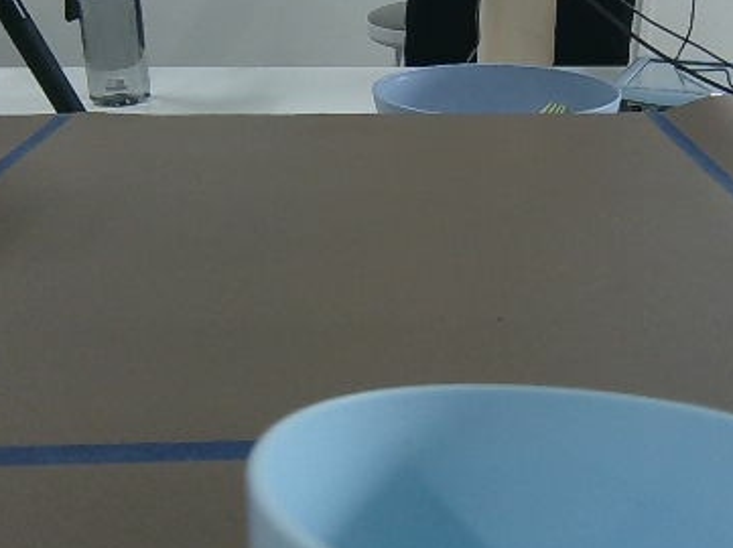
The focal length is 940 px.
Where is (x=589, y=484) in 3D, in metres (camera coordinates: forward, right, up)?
(0.161, 0.039, -0.036)

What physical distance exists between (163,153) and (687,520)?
0.463 meters

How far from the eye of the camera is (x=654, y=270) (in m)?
0.399

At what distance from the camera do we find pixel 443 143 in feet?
1.924

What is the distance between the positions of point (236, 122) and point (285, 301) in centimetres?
27.9

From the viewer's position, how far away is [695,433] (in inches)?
6.25

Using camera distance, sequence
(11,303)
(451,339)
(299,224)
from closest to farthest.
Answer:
(451,339)
(11,303)
(299,224)

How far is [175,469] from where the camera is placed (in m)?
0.279

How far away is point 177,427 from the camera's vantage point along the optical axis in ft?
0.983

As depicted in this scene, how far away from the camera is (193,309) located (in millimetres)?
375

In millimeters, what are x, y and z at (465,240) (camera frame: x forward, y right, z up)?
(436, 46, 16)

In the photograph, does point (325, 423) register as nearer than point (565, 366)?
Yes

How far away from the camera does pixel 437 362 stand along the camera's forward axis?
332mm

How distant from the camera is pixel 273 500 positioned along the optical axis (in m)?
0.121

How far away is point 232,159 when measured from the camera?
0.560 metres

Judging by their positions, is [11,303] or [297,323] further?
[11,303]

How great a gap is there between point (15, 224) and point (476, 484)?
0.360 m

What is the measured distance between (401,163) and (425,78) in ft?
0.923

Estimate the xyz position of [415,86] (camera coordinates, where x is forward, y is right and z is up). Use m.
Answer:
(0.797, 0.041, 0.159)

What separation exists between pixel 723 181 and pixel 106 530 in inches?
15.12

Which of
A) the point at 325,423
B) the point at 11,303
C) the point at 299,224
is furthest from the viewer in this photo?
the point at 299,224

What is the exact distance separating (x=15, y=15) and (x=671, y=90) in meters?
0.669

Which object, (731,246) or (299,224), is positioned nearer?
(731,246)
